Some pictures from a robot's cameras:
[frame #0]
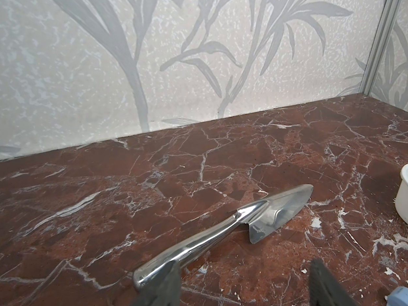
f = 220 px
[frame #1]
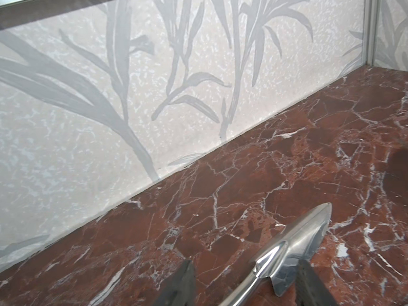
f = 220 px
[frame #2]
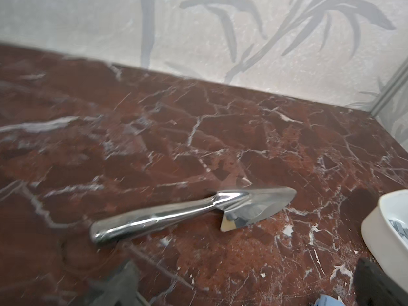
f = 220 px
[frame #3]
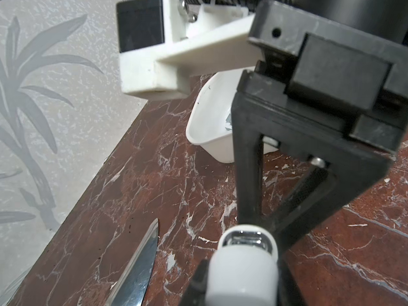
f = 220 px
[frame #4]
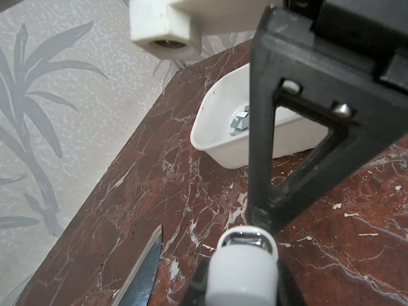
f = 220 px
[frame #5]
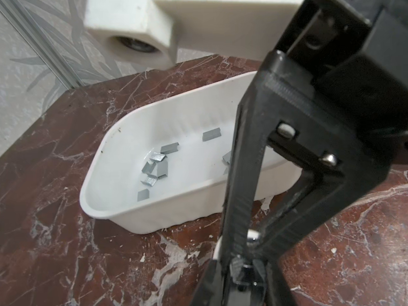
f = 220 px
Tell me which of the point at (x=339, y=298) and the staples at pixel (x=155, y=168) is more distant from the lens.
staples at pixel (x=155, y=168)
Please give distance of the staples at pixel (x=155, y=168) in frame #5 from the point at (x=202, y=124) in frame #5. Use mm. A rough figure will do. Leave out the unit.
90
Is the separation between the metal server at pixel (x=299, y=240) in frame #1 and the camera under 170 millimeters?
Nope
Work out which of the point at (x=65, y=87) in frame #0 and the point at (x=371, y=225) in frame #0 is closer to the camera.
point at (x=371, y=225) in frame #0
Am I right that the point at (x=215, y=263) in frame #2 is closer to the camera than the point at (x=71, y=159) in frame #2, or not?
Yep
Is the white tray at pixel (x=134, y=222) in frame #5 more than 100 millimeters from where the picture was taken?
Yep
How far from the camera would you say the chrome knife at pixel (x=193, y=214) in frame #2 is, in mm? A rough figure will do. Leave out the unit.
276
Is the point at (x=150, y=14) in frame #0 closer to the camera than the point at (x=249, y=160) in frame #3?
Nope
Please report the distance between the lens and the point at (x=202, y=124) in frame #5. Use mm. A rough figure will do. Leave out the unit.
342
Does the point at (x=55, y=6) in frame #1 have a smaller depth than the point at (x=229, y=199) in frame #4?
Nope
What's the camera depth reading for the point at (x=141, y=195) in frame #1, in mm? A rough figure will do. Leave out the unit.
550
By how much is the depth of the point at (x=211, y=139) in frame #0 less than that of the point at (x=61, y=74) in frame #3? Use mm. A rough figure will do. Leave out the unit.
101
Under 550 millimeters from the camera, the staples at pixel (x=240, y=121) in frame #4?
Yep
